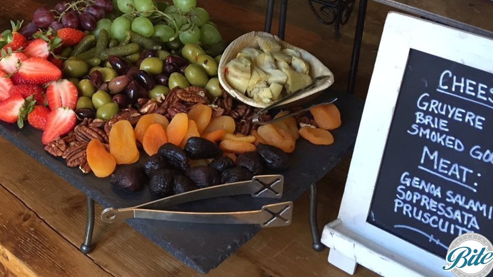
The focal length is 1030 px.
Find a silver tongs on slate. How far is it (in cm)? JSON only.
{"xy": [216, 192], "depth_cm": 113.9}
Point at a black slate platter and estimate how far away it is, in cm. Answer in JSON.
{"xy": [178, 234], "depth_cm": 110.8}
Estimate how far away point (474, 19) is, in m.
1.340
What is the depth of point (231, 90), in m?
1.226
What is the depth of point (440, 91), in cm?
110.7
